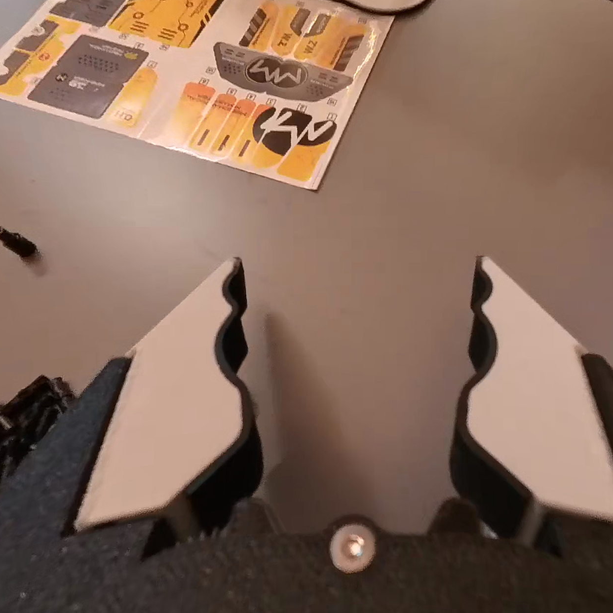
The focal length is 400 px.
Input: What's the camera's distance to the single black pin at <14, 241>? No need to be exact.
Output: 18 cm
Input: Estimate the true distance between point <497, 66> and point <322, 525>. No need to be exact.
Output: 24 cm
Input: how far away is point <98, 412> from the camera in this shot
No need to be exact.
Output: 8 cm
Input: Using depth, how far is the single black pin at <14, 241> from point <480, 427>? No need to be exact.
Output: 19 cm
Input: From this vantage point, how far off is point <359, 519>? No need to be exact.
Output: 14 cm
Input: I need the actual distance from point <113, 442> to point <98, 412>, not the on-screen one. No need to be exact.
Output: 1 cm
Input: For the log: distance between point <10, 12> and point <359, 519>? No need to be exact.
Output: 32 cm
